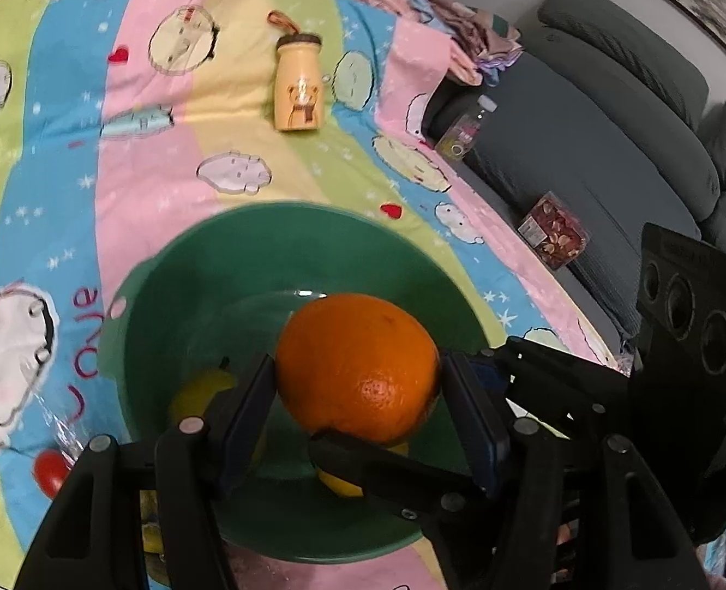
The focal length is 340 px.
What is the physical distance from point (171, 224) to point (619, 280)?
2.452 ft

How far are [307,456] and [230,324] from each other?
103mm

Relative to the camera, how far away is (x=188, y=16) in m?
0.26

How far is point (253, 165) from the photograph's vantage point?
338 millimetres

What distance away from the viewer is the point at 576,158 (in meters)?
0.56

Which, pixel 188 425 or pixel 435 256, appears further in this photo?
pixel 435 256

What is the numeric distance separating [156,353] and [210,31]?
40.3cm

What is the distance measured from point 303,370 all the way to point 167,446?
51 mm

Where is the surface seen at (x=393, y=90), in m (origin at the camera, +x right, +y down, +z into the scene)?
(0.057, -0.386, 0.547)

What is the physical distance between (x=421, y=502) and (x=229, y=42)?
0.50 meters

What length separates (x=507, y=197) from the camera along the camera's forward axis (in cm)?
64.7

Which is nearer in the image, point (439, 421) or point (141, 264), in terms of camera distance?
point (141, 264)

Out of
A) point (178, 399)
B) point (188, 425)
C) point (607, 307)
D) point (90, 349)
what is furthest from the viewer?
point (607, 307)

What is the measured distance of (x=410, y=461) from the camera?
9.0 cm

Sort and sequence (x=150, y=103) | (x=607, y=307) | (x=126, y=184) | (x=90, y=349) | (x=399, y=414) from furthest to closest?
(x=607, y=307) → (x=150, y=103) → (x=126, y=184) → (x=90, y=349) → (x=399, y=414)

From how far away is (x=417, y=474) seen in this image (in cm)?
8.5

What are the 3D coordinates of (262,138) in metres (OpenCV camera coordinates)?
(-0.130, -0.199, 0.381)

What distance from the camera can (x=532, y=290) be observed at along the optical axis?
455 mm

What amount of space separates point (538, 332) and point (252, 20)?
57.2 cm

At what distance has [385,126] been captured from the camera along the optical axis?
0.59 m

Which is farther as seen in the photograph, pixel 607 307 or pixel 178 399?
pixel 607 307

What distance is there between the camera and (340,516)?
5.68 inches

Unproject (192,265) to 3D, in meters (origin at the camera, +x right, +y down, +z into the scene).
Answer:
(-0.100, -0.016, 0.178)
